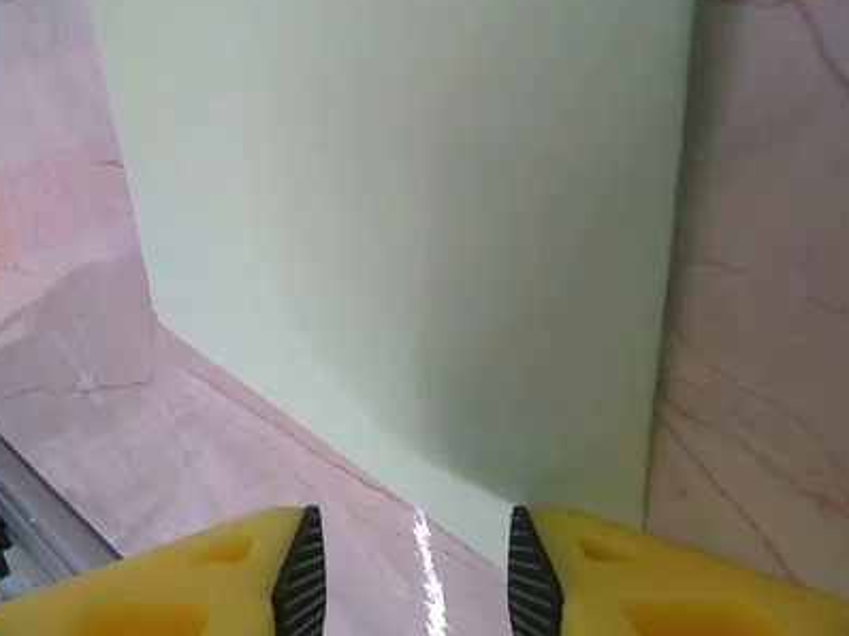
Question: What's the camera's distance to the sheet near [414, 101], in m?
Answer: Approximately 0.081m.

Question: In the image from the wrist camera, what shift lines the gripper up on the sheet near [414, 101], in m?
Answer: 0.000m left, then 0.048m up.

